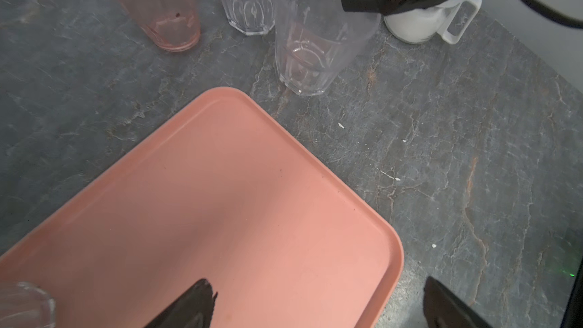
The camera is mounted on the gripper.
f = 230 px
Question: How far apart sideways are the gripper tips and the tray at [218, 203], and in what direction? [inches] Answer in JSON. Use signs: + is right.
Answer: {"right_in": -3.8}

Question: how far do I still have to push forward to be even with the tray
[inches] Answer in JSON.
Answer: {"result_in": 4.8}

